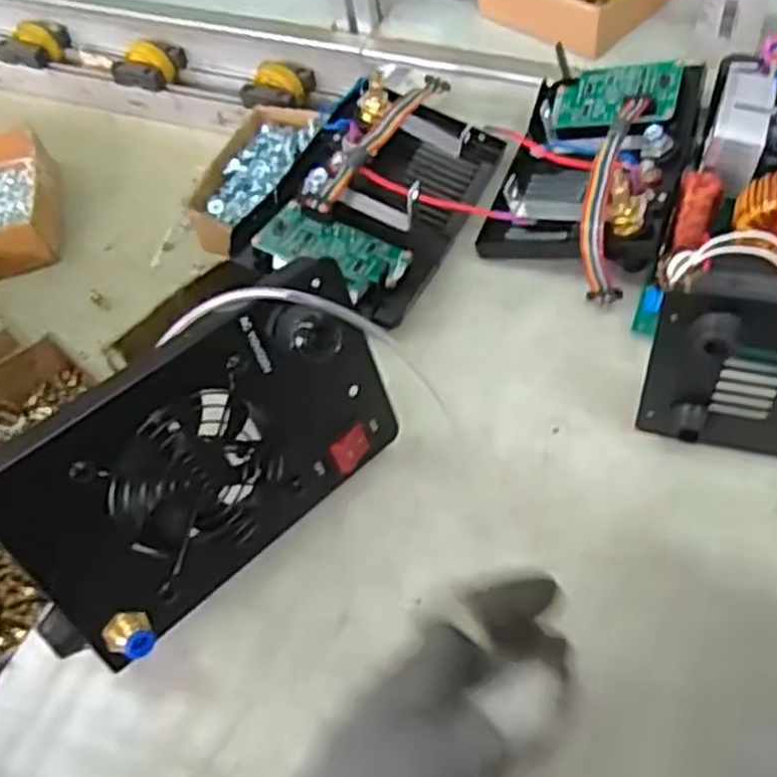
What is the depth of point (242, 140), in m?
0.666
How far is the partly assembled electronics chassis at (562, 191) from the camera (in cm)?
55.2
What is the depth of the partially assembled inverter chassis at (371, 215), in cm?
57.0
